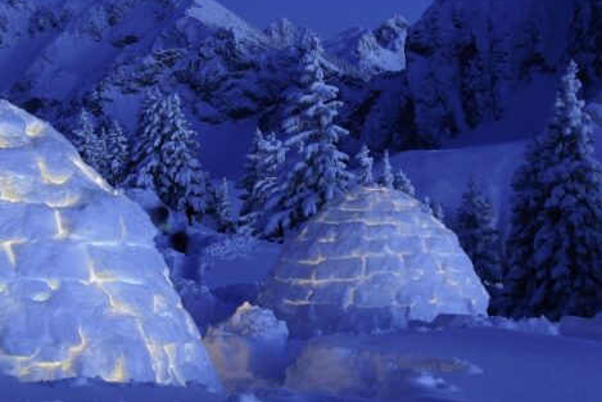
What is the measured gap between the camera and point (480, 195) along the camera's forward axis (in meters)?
30.0

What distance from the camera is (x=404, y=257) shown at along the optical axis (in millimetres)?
9402

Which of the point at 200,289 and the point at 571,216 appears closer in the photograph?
the point at 200,289

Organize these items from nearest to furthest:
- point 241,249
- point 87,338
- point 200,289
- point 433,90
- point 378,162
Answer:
point 87,338
point 200,289
point 241,249
point 378,162
point 433,90

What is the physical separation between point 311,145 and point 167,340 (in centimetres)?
2056

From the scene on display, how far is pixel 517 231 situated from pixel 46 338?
21.3m

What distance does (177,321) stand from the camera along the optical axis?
17.6 ft

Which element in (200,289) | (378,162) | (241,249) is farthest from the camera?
(378,162)

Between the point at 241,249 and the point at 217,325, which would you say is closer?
the point at 217,325

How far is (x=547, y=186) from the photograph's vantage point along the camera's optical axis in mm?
23348

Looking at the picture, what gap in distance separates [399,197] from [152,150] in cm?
2577

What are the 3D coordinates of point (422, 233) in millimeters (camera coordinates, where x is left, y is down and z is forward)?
(-1374, 358, 9649)

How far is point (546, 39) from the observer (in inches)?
2847

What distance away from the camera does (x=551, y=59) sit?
7115 cm

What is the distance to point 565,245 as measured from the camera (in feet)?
74.0

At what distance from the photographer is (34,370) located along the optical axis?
442 centimetres

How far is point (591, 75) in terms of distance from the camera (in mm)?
62717

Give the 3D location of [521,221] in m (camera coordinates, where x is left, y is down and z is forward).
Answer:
(-6.27, 0.57, 24.38)

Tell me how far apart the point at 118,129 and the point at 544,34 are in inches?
1655

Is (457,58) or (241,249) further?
(457,58)

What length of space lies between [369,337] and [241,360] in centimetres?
119

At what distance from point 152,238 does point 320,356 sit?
2051mm

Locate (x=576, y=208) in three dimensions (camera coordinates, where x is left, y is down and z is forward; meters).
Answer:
(-7.27, 0.19, 22.65)
